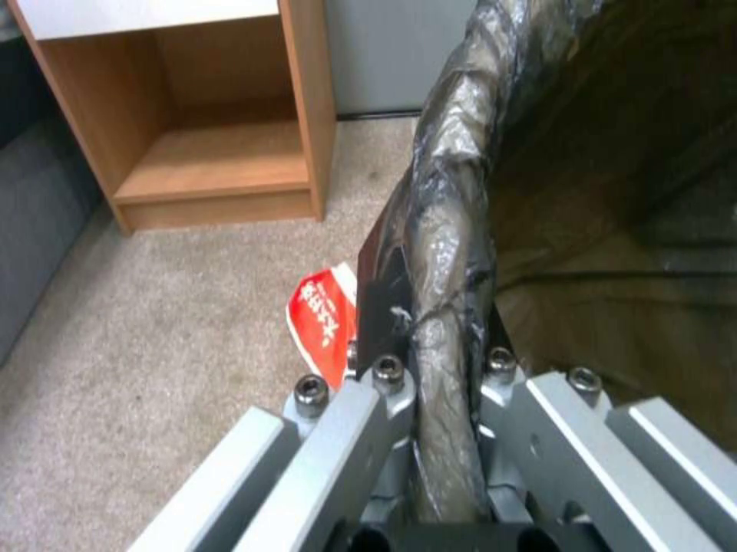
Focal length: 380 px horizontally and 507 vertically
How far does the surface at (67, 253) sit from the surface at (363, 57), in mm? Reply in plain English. In the real scene, the surface at (363, 57) and the surface at (67, 253) are separated by 657 millimetres, point to point.
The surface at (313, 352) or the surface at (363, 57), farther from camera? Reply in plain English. Of the surface at (313, 352) and the surface at (363, 57), the one with the larger depth is the surface at (363, 57).
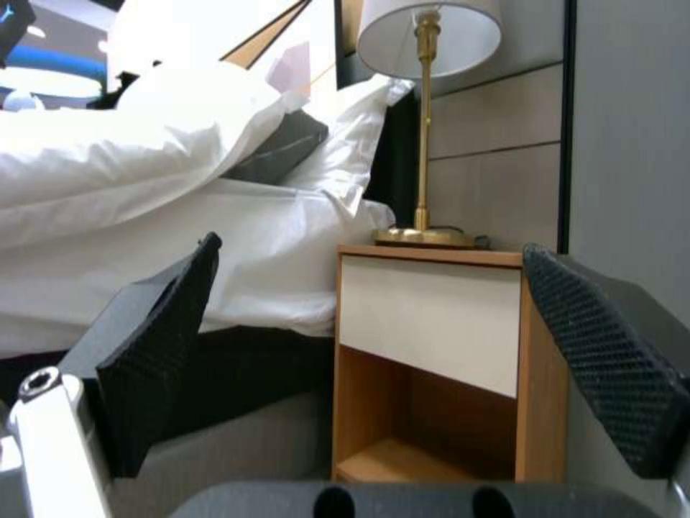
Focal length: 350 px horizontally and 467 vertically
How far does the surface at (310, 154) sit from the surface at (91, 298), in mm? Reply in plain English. In the real scene, the surface at (91, 298) and the surface at (310, 154) are separated by 538 millimetres, point to point.
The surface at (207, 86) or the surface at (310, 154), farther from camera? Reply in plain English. Of the surface at (207, 86) and the surface at (310, 154), the one with the larger depth is the surface at (310, 154).
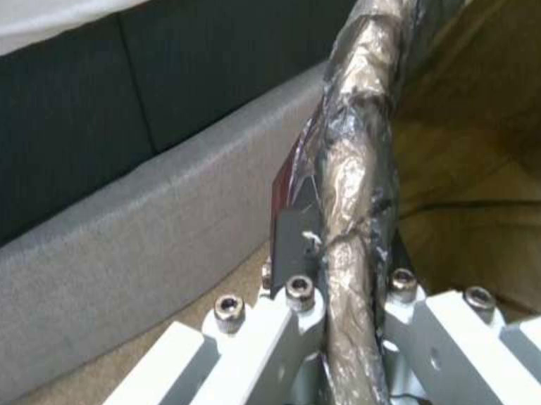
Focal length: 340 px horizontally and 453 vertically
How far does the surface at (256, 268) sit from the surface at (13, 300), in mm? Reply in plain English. In the real scene, the surface at (13, 300) and the surface at (256, 268) are separated by 310 millimetres, point to point.
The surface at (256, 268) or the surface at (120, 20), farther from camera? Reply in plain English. Of the surface at (256, 268) and the surface at (120, 20), the one with the larger depth is the surface at (256, 268).
